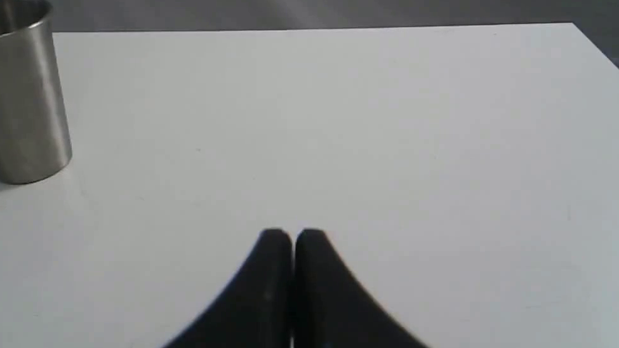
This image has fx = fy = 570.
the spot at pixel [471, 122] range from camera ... 0.513 m
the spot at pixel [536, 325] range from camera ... 0.332 m
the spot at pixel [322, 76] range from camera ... 0.582 m
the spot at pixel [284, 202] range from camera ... 0.413 m
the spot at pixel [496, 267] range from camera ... 0.367 m
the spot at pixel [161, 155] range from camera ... 0.457 m
